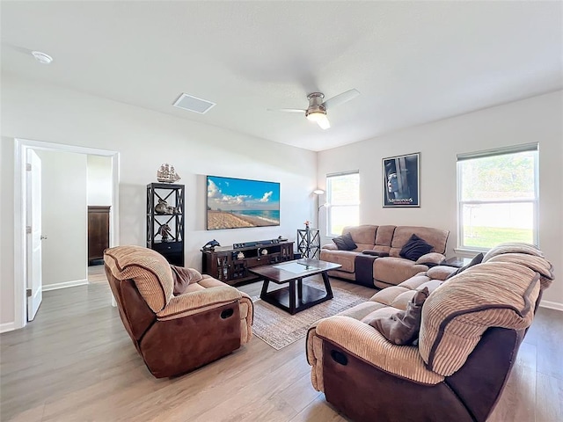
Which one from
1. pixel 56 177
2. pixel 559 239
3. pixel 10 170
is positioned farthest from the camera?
pixel 56 177

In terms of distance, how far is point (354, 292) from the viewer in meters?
3.79

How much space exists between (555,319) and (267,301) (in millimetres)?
3399

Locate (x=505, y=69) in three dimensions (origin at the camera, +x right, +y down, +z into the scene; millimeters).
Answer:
(2405, -1526, 2652)

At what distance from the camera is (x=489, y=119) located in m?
3.70

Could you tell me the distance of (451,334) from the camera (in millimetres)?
1055

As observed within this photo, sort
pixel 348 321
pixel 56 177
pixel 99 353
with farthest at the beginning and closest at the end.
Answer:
pixel 56 177
pixel 99 353
pixel 348 321

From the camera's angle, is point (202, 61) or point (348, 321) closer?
point (348, 321)

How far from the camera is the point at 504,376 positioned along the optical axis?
1.01 metres

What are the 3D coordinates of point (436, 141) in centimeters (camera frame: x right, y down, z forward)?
(267, -120, 425)

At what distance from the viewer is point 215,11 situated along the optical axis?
6.15ft

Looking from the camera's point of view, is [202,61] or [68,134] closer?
[202,61]

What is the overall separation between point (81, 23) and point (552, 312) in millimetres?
5786

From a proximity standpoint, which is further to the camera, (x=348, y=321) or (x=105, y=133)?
(x=105, y=133)

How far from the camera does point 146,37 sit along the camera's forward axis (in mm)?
2146

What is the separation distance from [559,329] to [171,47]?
16.0ft

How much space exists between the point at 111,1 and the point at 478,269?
114 inches

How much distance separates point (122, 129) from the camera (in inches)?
136

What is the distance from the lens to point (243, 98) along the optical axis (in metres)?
3.29

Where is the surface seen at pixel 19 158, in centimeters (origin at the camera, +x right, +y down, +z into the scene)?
(-291, -58, 275)

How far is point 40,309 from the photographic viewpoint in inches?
126

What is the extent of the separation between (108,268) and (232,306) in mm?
1030

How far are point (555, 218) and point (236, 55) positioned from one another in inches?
173
